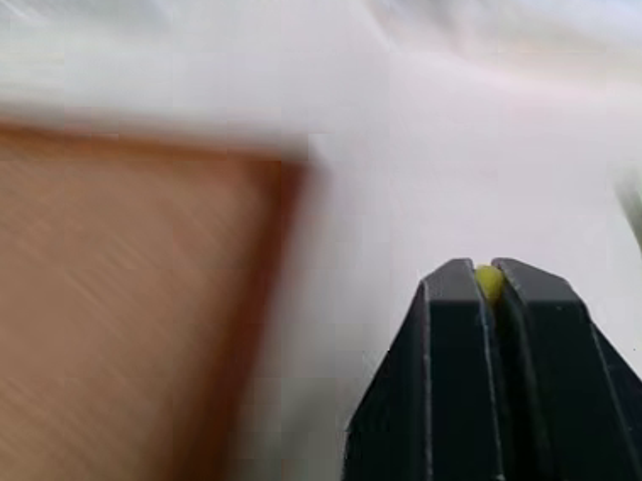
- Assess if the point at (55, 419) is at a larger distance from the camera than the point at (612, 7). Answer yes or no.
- no
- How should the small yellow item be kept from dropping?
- keep the jaws gently closed on it
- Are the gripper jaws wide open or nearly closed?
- nearly closed
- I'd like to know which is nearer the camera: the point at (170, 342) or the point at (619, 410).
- the point at (619, 410)
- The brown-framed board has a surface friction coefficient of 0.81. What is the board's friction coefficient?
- 0.81
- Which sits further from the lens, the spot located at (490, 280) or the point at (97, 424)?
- the point at (97, 424)
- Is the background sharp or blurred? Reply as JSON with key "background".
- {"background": "blurred"}
